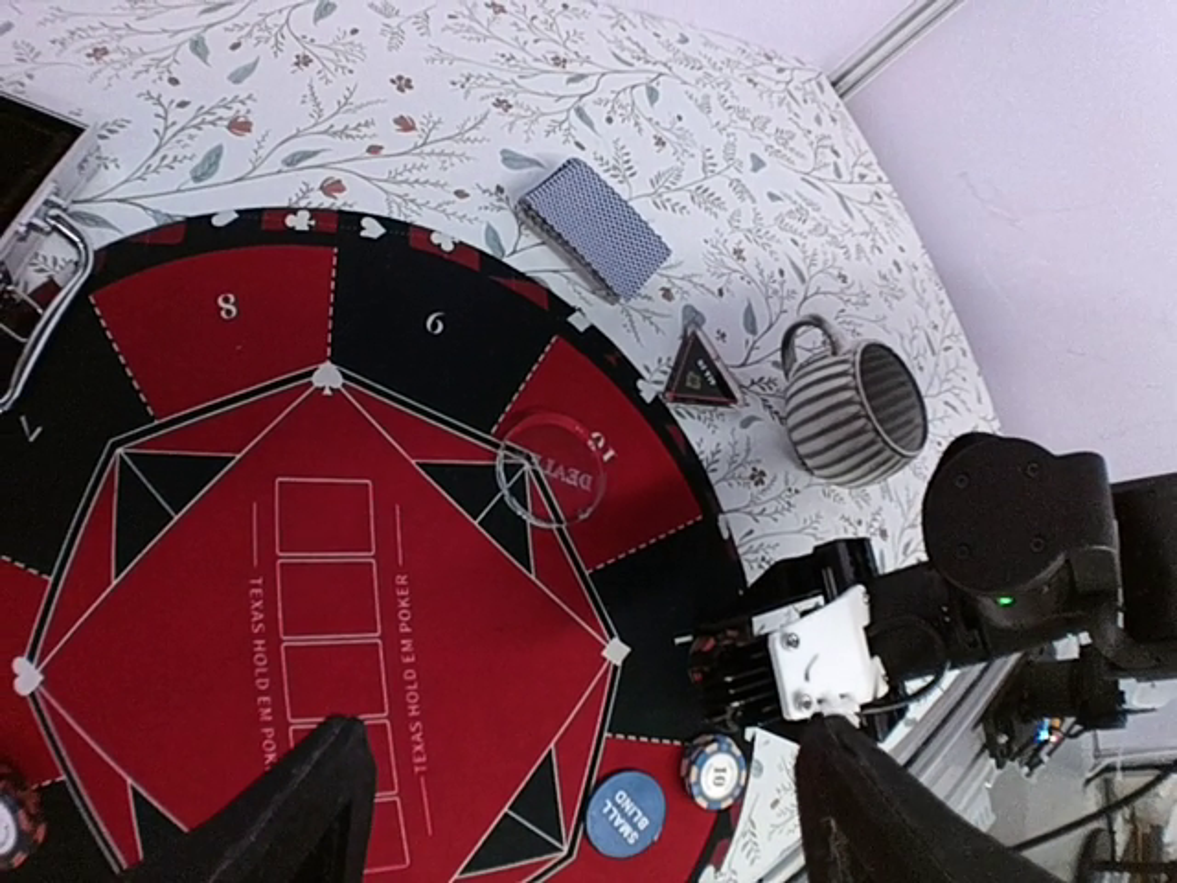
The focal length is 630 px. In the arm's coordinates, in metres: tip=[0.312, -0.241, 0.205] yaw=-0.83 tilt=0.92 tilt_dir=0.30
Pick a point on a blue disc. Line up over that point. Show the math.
Blue disc: pixel (628, 804)
Spot straight below the gripper: (371, 685)
Offset right in the picture: about 0.132 m
Offset up in the picture: about -0.063 m
Picture right, in the arm's axes = (cos(yaw), sin(yaw)) = (cos(-0.83), sin(-0.83)) = (0.675, -0.738)
Picture up, in the arm's axes = (-sin(yaw), cos(yaw)) = (0.738, 0.675)
Move = offset right * picture right + offset up * picture up = 0.132 * (0.675, -0.738) + (-0.063) * (0.738, 0.675) = (0.043, -0.140) m
Goal = tip + move = (0.312, -0.241) + (0.043, -0.140) = (0.355, -0.381) m
Length of the move = sqrt(0.043^2 + (-0.140)^2) = 0.146 m
Lined up to begin with (within 0.02 m)? 0.146 >= 0.02, so no
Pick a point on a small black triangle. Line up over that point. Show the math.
Small black triangle: pixel (177, 477)
Spot straight below the gripper: (371, 685)
Offset right in the picture: about -0.099 m
Offset up in the picture: about 0.082 m
Picture right, in the arm's axes = (cos(yaw), sin(yaw)) = (cos(-0.83), sin(-0.83)) = (0.675, -0.738)
Picture up, in the arm's axes = (-sin(yaw), cos(yaw)) = (0.738, 0.675)
Move = offset right * picture right + offset up * picture up = -0.099 * (0.675, -0.738) + 0.082 * (0.738, 0.675) = (-0.006, 0.128) m
Goal = tip + move = (0.312, -0.241) + (-0.006, 0.128) = (0.306, -0.113) m
Length of the move = sqrt((-0.006)^2 + 0.128^2) = 0.128 m
Lined up to begin with (within 0.02 m)? 0.128 >= 0.02, so no
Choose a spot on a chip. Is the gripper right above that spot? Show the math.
Chip: pixel (712, 768)
Spot straight below the gripper: (371, 685)
Offset right in the picture: about 0.180 m
Offset up in the picture: about -0.047 m
Picture right, in the arm's axes = (cos(yaw), sin(yaw)) = (cos(-0.83), sin(-0.83)) = (0.675, -0.738)
Picture up, in the arm's axes = (-sin(yaw), cos(yaw)) = (0.738, 0.675)
Move = offset right * picture right + offset up * picture up = 0.180 * (0.675, -0.738) + (-0.047) * (0.738, 0.675) = (0.087, -0.165) m
Goal = tip + move = (0.312, -0.241) + (0.087, -0.165) = (0.399, -0.406) m
Length of the move = sqrt(0.087^2 + (-0.165)^2) = 0.187 m
Lined up (within 0.02 m)? 0.187 >= 0.02, so no
